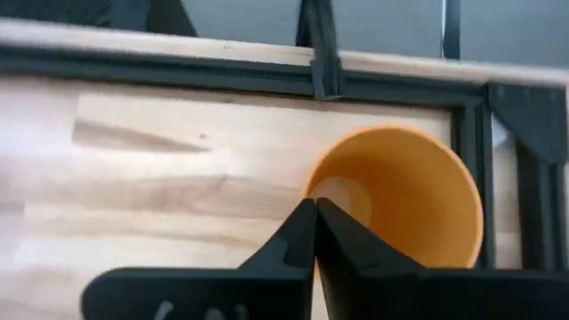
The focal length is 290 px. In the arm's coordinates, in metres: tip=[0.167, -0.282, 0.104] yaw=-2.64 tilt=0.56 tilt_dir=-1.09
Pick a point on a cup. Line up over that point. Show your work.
Cup: at (394, 177)
Going straight down, the gripper lands at: (298, 217)
Offset right in the picture ≈ 0.053 m
Offset up in the picture ≈ 0.021 m
Picture right, in the arm's axes = (cos(yaw), sin(yaw)) = (cos(-2.64), sin(-2.64)) = (-0.877, -0.481)
Picture up, in the arm's axes = (-sin(yaw), cos(yaw)) = (0.481, -0.877)
Move = offset right * picture right + offset up * picture up = 0.053 * (-0.877, -0.481) + 0.021 * (0.481, -0.877) = (-0.036, -0.044) m
New position = tip + move = (0.167, -0.282) + (-0.036, -0.044) = (0.131, -0.326) m
Length of the move = sqrt((-0.036)^2 + (-0.044)^2) = 0.057 m
Lined up to begin with (within 0.02 m)? 0.057 >= 0.02, so no
